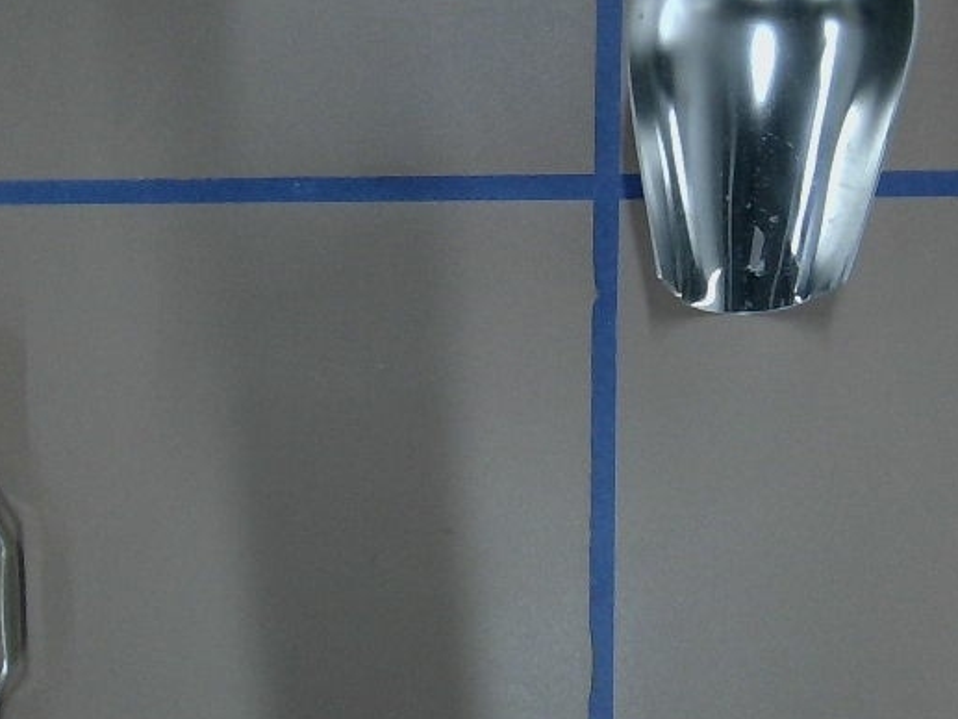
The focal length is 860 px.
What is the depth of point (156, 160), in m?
0.347
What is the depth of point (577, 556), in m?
0.345
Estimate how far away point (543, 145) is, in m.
0.337
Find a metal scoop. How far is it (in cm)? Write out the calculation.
Position in the image: (766, 93)
Edge pixels: (630, 119), (895, 119)
Span in pixels = 895 - 630 = 265 px
Real span: about 9.2 cm
Distance from the camera = focal length * real span / span in pixels = 860 * 9.2 / 265 = 29.9 cm
